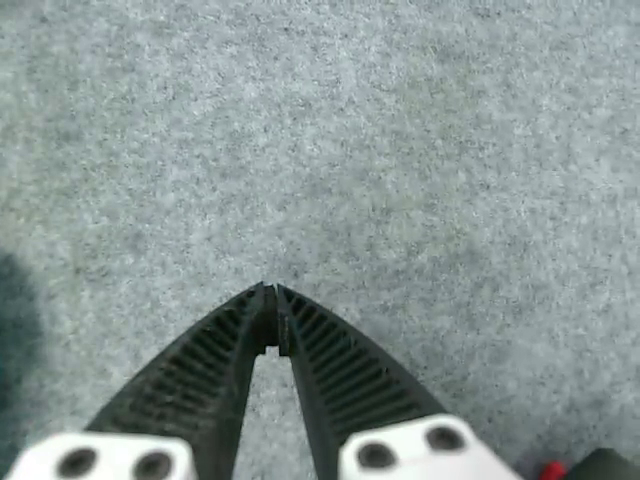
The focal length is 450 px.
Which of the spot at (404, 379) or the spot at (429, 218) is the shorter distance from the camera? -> spot at (404, 379)
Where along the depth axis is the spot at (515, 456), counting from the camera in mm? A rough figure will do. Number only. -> 178
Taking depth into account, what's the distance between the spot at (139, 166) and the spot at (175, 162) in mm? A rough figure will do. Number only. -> 14
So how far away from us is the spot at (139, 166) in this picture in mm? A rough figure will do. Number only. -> 176
